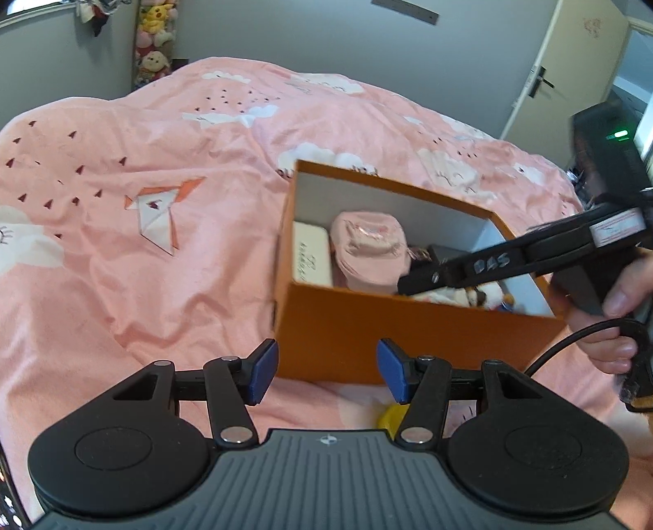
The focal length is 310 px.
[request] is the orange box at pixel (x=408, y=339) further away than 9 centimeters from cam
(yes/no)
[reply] yes
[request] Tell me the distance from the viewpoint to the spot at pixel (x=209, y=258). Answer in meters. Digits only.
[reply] 0.309
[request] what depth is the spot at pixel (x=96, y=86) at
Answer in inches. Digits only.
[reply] 44.3
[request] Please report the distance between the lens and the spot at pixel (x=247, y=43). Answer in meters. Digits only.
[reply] 1.521
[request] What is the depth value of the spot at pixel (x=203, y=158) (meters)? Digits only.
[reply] 0.435
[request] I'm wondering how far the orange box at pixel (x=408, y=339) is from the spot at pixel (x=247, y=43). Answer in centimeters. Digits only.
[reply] 202.8
